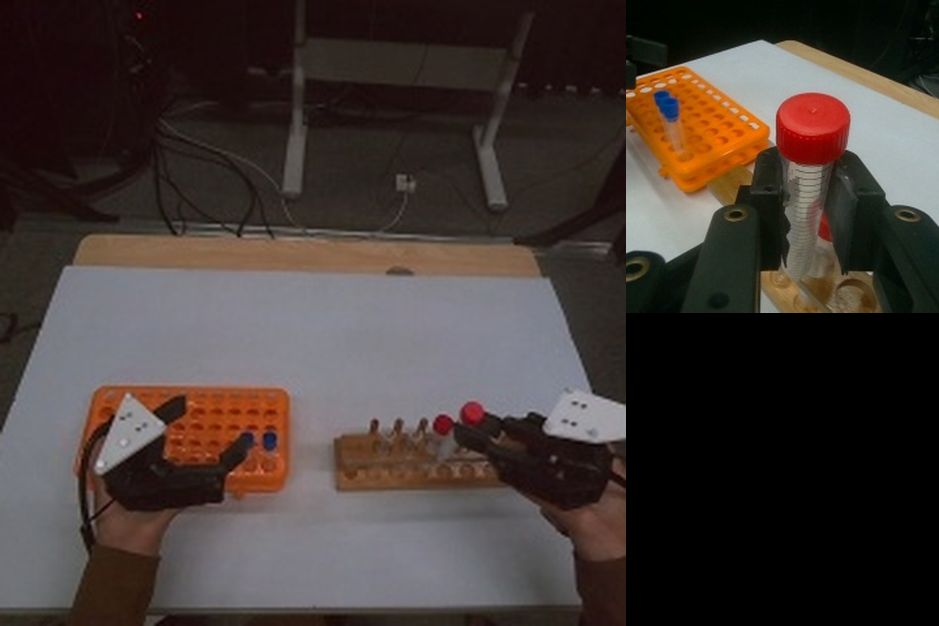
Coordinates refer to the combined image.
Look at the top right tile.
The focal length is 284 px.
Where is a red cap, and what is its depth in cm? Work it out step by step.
Position in the image: (812, 126)
Edges: (776, 129), (849, 129)
Size in the image = 849 - 776 = 73 px
True size ≈ 1.7 cm
Distance = focal length * true size / size in the image = 284 * 1.7 / 73 = 6.6 cm
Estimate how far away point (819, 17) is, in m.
1.60
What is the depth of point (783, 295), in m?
0.23
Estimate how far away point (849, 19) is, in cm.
151.5
